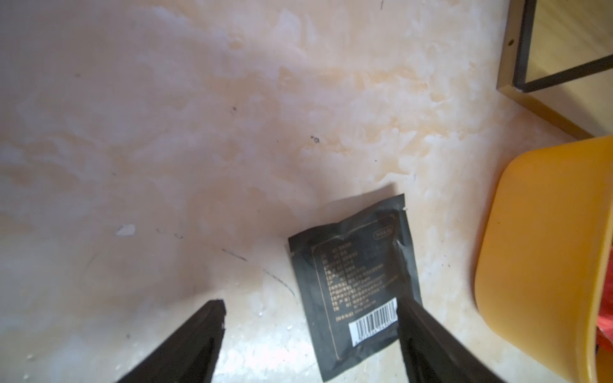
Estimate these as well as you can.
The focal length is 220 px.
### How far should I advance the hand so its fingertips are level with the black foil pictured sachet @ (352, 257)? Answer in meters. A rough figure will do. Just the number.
0.03

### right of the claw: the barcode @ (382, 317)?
Yes

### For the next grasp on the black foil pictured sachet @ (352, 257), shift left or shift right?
right

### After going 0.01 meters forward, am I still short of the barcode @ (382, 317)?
Yes

